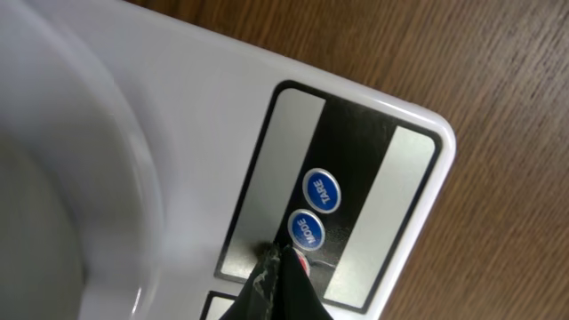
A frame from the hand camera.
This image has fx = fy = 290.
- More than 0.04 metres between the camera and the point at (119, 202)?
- yep
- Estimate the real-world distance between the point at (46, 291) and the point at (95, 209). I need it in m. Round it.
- 0.03 metres
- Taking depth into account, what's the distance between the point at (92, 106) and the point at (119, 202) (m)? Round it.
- 0.03 metres
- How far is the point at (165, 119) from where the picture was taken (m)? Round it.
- 0.08 metres
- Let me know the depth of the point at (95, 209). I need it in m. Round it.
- 0.08 metres
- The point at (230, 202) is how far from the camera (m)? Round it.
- 0.09 metres
